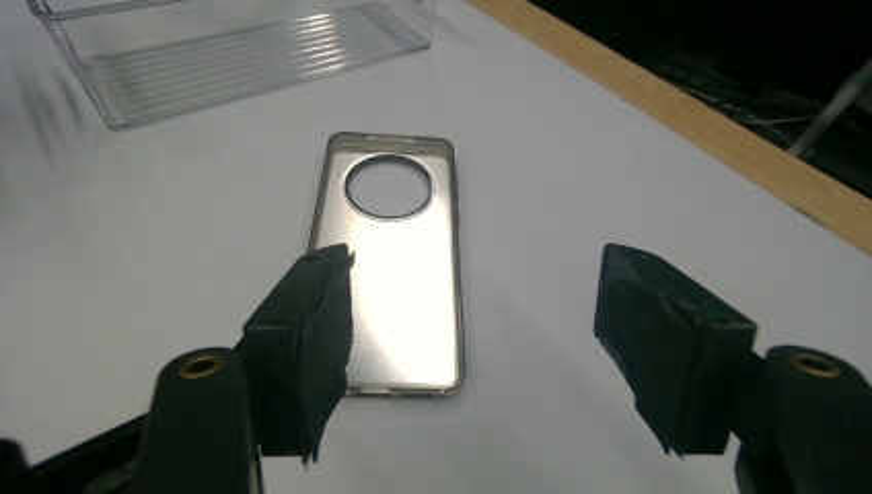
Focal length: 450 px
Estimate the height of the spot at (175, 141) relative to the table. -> roughly 0.0 cm
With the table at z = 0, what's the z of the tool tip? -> roughly 10.4 cm
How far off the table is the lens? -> roughly 19.5 cm
